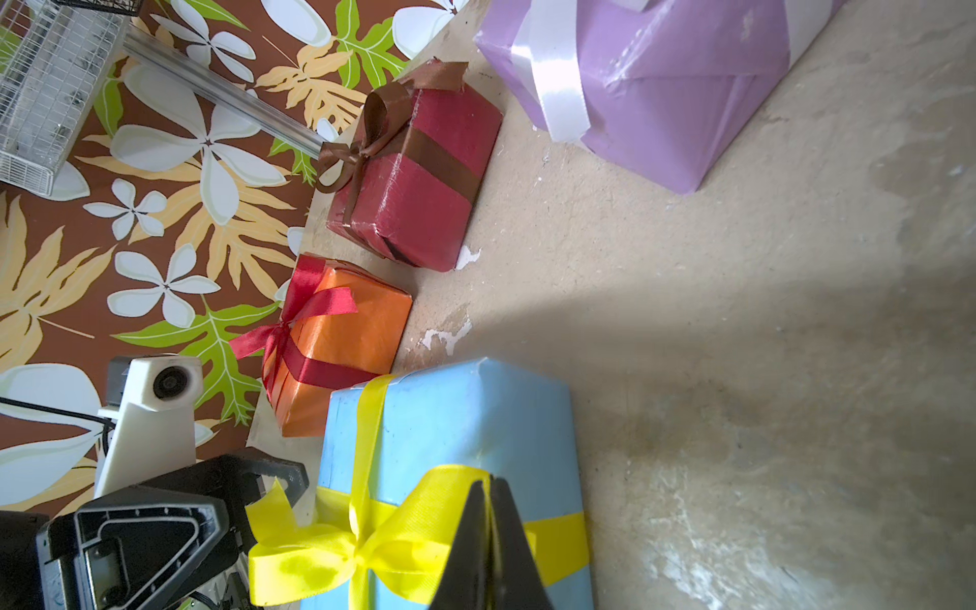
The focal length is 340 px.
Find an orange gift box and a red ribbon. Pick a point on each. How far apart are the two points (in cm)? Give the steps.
Orange gift box: pixel (330, 346), depth: about 28.5 cm
Red ribbon: pixel (306, 303), depth: about 29.7 cm
Gap across the image: about 4.2 cm
Depth gap = 29.7 - 28.5 = 1.2 cm
Total distance = sqrt(gap across the image^2 + depth gap^2) = sqrt(4.2^2 + 1.2^2) = 4.4 cm
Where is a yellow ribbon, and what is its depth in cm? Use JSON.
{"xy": [327, 545], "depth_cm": 15.1}
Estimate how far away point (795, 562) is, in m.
0.115
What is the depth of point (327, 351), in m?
0.284
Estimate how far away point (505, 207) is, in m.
0.270
